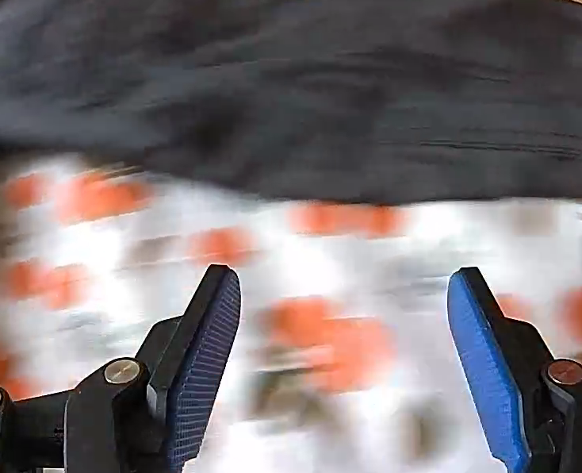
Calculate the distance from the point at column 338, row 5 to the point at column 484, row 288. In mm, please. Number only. 189
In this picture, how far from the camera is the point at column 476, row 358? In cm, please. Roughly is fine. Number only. 9
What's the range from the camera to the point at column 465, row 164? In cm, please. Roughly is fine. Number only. 19
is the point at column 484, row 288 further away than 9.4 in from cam no
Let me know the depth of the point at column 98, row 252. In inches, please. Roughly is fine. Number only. 8
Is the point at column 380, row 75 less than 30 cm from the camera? yes
